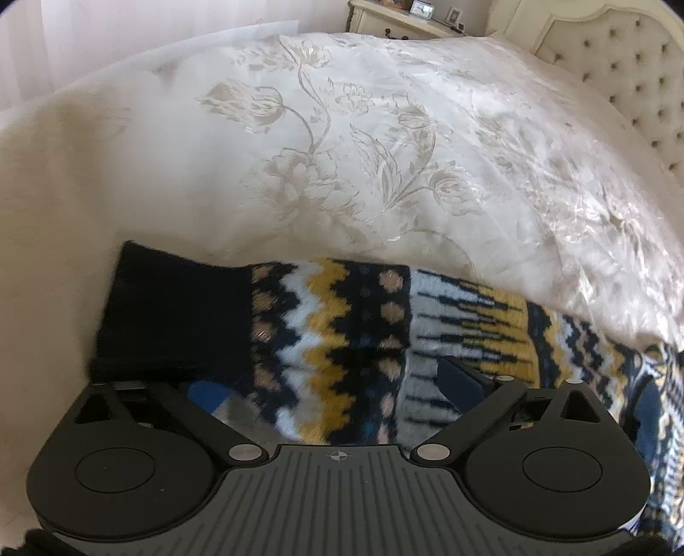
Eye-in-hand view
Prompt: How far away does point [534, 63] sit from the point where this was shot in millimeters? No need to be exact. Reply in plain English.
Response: Its depth is about 824 mm.

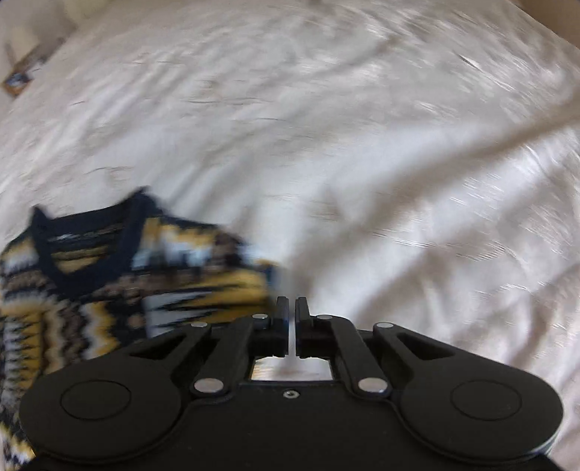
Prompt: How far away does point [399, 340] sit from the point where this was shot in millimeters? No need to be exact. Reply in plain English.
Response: Its depth is about 76 mm.

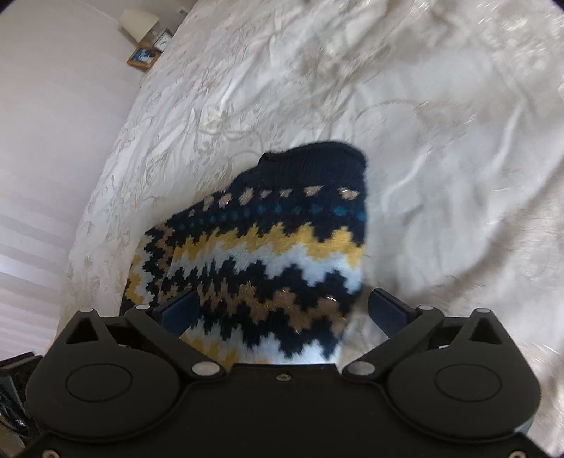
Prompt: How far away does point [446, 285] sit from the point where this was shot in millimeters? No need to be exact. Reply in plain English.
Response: Its depth is about 114 mm.

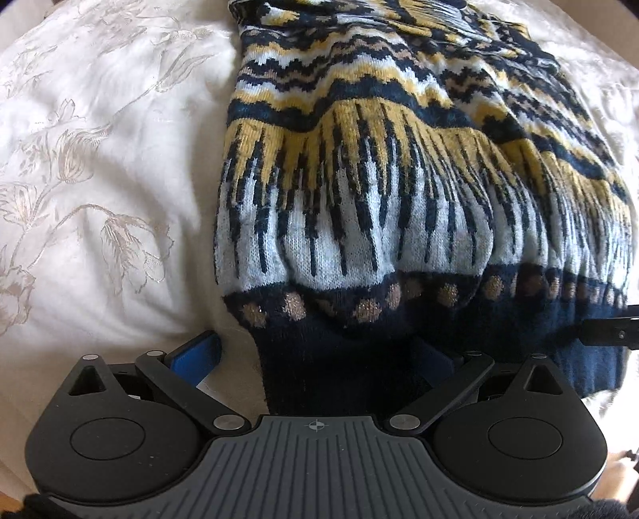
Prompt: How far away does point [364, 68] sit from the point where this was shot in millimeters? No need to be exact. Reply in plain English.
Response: Its depth is about 135 mm.

